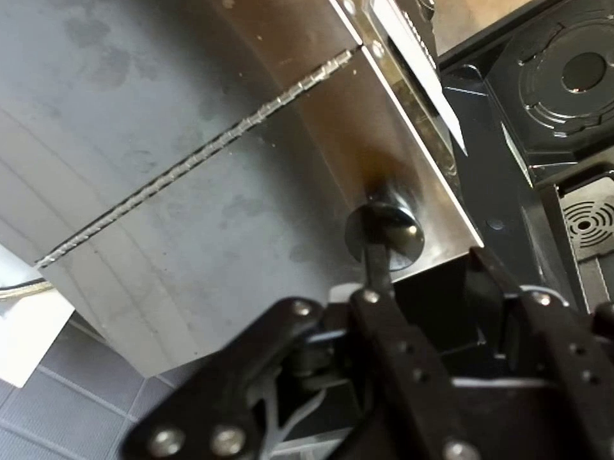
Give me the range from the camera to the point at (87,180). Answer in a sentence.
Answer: The point at (87,180) appears at a camera distance of 26.6 cm.
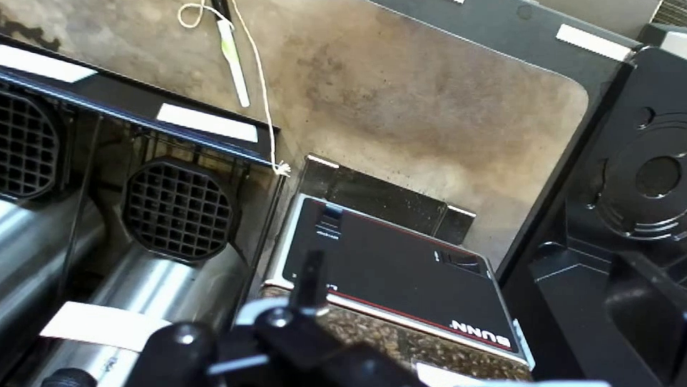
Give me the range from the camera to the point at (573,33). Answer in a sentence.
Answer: The point at (573,33) appears at a camera distance of 54.1 cm.
